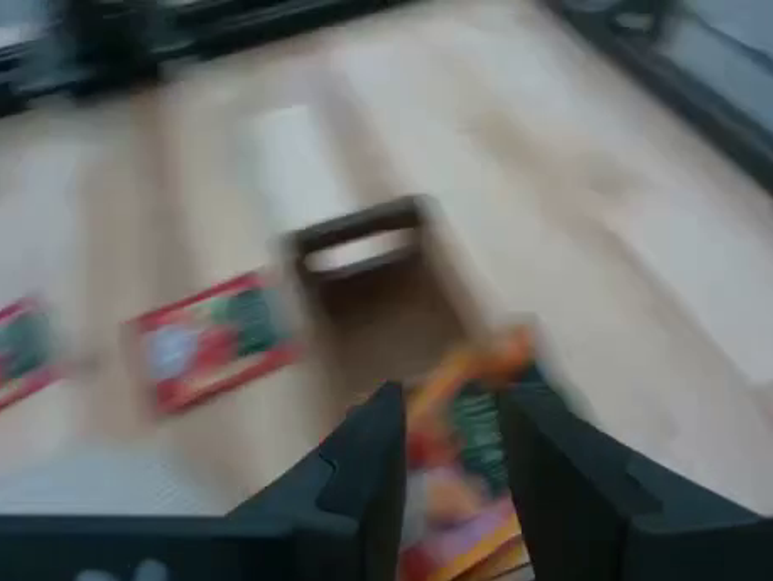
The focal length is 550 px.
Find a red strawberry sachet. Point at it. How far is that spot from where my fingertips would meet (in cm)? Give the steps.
Where the fingertips would meet: pixel (455, 401), depth ≈ 10.9 cm
Red strawberry sachet: pixel (210, 338), depth ≈ 28.7 cm
Ahead = object depth - fingertip depth = 28.7 - 10.9 = 17.8 cm
Right of the fingertips ≈ -11.1 cm
Down from the fingertips ≈ -0.2 cm
Total distance = √(ahead² + right² + down²) = √(17.8² + (-11.1)² + (-0.2)²) = 21.0 cm
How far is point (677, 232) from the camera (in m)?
0.307
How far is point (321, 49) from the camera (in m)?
0.464
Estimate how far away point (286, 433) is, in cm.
25.7
